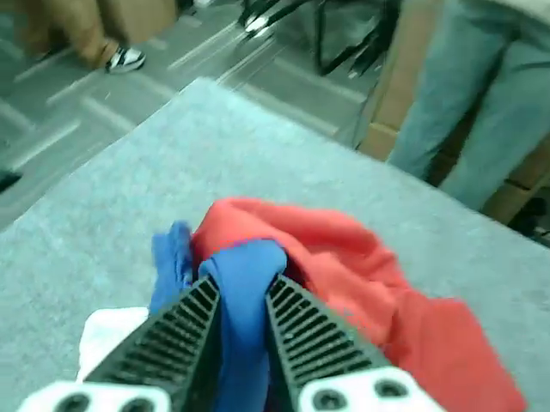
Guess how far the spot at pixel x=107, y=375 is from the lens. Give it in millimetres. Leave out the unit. 80
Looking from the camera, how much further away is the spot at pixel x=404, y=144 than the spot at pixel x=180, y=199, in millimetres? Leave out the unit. 598
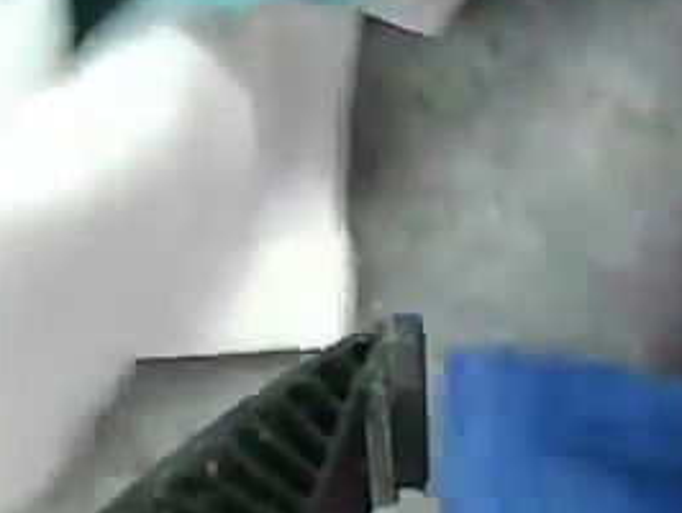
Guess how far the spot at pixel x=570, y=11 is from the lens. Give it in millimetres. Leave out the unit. 187
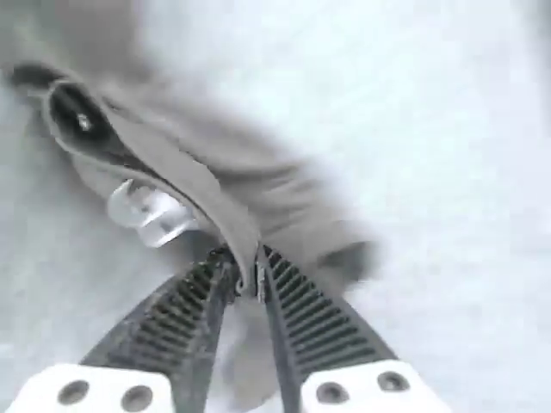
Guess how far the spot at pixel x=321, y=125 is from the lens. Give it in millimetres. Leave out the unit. 315
